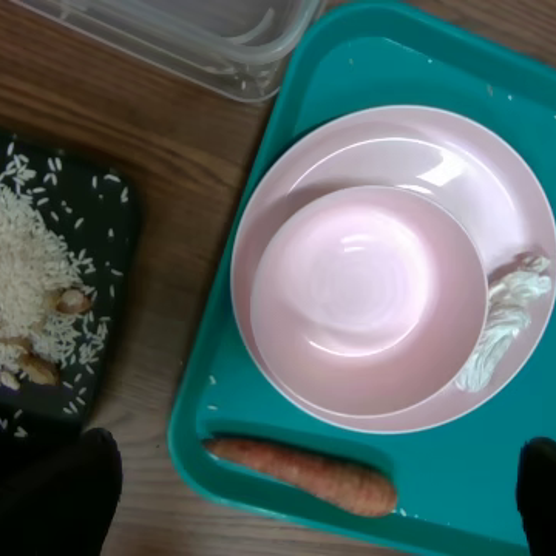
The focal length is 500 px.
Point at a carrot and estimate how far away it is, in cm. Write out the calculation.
Position in the image: (345, 484)
Opposite edges: (210, 440), (396, 502)
Apparent size = √((396 − 210)² + (502 − 440)²) = 196 px
Actual size ≈ 12.1 cm
Distance = focal length × actual size / apparent size = 500 × 12.1 / 196 = 30.9 cm
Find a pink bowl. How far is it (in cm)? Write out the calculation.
Position in the image: (369, 292)
Opposite edges: (252, 301), (485, 301)
Apparent size = 485 − 252 = 233 px
Actual size ≈ 12.4 cm
Distance = focal length × actual size / apparent size = 500 × 12.4 / 233 = 26.6 cm
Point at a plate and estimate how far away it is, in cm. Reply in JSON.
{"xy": [417, 149], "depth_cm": 27.5}
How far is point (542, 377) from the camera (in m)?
0.32
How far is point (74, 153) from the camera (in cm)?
26.7
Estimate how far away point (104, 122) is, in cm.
26.7
